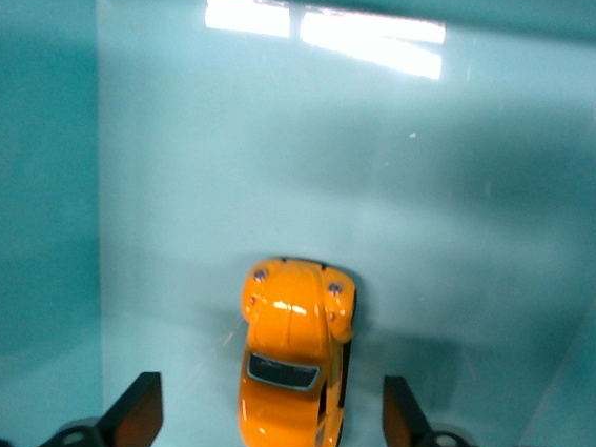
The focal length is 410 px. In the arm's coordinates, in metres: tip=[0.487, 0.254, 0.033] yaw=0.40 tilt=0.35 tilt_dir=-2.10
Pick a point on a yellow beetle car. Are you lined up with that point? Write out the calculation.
Yellow beetle car: pixel (292, 373)
Where the gripper would land: (273, 401)
Error right in the picture ~ 0.008 m
Error up in the picture ~ 0.015 m
Picture right, in the arm's axes = (cos(yaw), sin(yaw)) = (cos(0.40), sin(0.40)) = (0.921, 0.389)
Picture up, in the arm's axes = (-sin(yaw), cos(yaw)) = (-0.389, 0.921)
Move = error right * picture right + error up * picture up = 0.008 * (0.921, 0.389) + 0.015 * (-0.389, 0.921) = (0.002, 0.017) m
New position = tip + move = (0.487, 0.254) + (0.002, 0.017) = (0.489, 0.271) m
Distance to move = sqrt(0.002**2 + 0.017**2) = 0.017 m
Lined up (within 0.02 m)? 0.017 < 0.02, so yes
